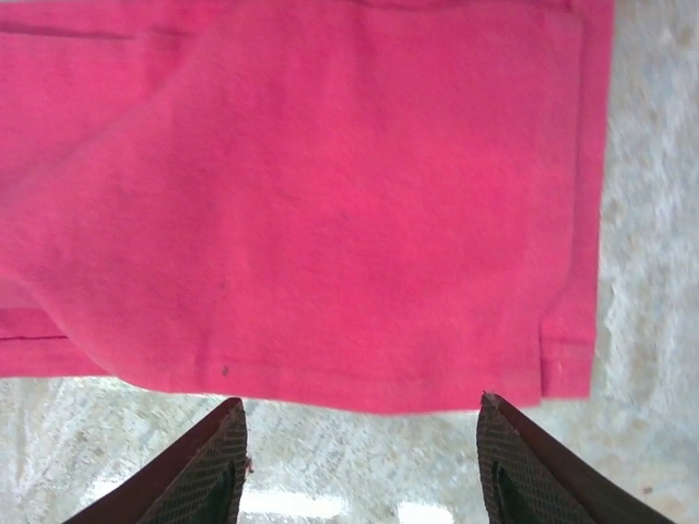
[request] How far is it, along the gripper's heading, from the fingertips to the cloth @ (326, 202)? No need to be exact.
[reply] Roughly 6 in ahead of the tips.
